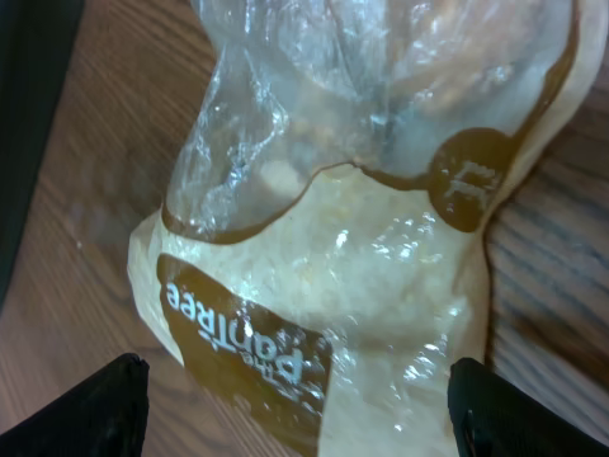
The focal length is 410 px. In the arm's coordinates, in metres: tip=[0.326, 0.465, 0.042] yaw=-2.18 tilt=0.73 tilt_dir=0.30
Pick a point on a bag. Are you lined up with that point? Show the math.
Bag: at (367, 207)
Where the gripper would land if it went straight down: (348, 357)
Offset right in the picture ≈ 0.007 m
Offset up in the picture ≈ 0.039 m
Picture right, in the arm's axes = (cos(yaw), sin(yaw)) = (cos(-2.18), sin(-2.18)) = (-0.572, -0.820)
Picture up, in the arm's axes = (-sin(yaw), cos(yaw)) = (0.820, -0.572)
Move = offset right * picture right + offset up * picture up = 0.007 * (-0.572, -0.820) + 0.039 * (0.820, -0.572) = (0.028, -0.028) m
New position = tip + move = (0.326, 0.465) + (0.028, -0.028) = (0.354, 0.437) m
Distance to move = sqrt(0.028^2 + (-0.028)^2) = 0.040 m
Lined up (within 0.02 m)? 0.040 >= 0.02, so no
